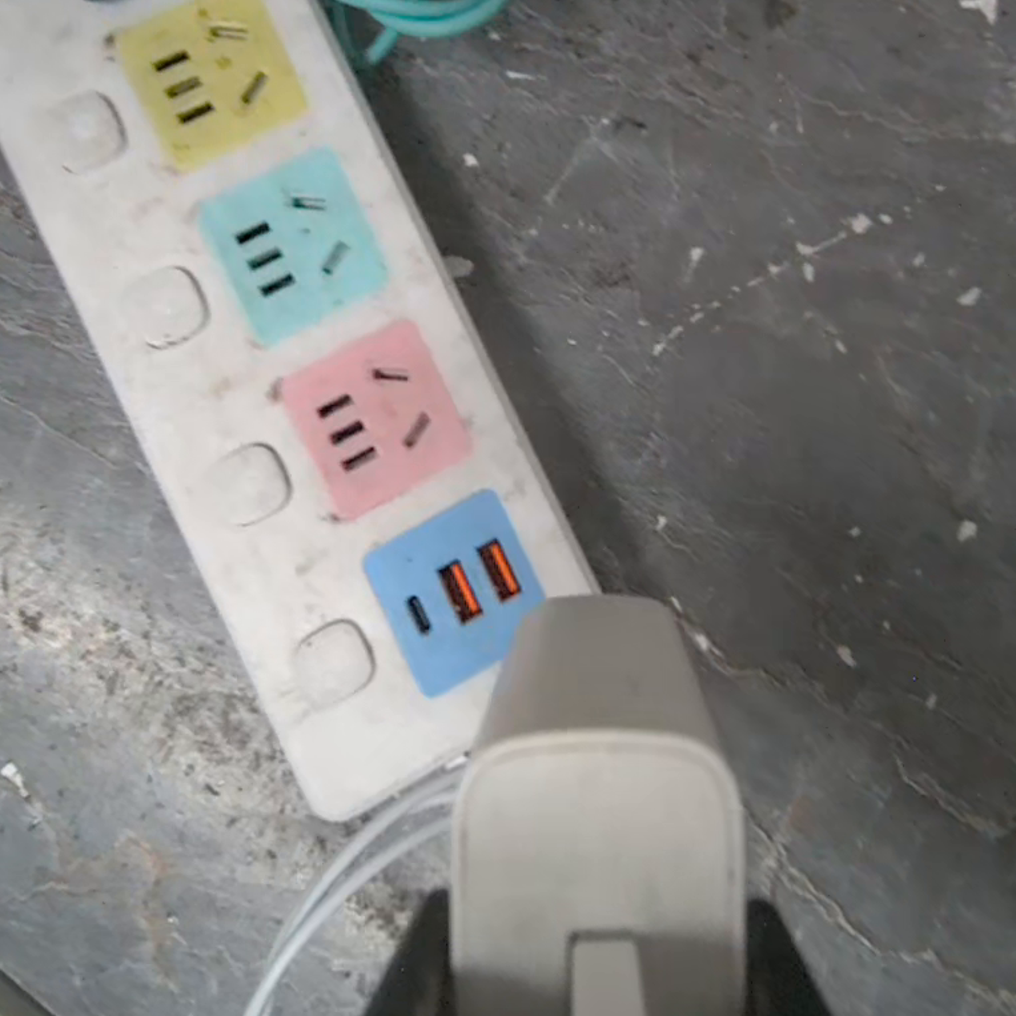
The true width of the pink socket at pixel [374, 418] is 3 cm.
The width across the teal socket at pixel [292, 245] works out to 3 cm.
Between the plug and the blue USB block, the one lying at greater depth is the blue USB block.
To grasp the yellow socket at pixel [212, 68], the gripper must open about 3 cm.
